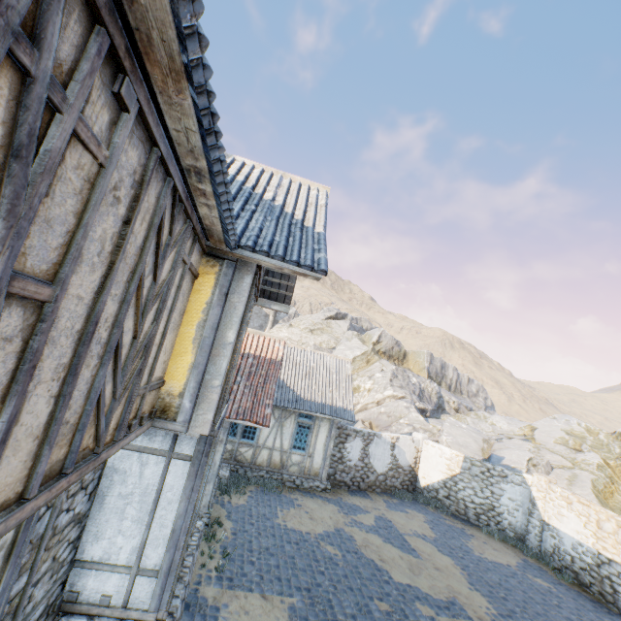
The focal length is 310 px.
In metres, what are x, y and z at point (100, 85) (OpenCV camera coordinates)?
(-1.19, -1.27, 1.76)

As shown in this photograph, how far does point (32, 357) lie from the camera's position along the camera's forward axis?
1.75 meters

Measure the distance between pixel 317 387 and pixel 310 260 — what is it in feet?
38.4

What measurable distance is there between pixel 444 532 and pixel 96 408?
15757 mm

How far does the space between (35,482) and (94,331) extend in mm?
1067

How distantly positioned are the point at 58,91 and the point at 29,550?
4.68m

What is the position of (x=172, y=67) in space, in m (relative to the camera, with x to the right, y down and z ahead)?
(-0.82, -1.44, 1.84)

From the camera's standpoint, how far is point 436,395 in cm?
3250

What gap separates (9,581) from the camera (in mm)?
3188

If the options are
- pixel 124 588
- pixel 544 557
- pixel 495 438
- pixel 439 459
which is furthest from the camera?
pixel 495 438

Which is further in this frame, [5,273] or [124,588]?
[124,588]

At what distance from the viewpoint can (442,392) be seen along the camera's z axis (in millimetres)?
34281

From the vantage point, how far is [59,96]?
4.82ft

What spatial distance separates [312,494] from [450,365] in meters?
32.2

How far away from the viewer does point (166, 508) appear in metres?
5.20

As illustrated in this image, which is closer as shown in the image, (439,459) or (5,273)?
(5,273)

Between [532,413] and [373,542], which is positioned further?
[532,413]

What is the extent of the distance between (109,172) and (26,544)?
13.3ft

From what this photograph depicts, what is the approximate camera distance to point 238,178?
7.04m

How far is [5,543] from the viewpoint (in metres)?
3.02

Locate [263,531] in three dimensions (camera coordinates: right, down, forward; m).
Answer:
(-1.53, 7.18, 10.10)

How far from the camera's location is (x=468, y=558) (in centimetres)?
1162

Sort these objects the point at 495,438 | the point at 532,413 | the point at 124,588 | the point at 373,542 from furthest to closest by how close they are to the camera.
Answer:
the point at 532,413
the point at 495,438
the point at 373,542
the point at 124,588
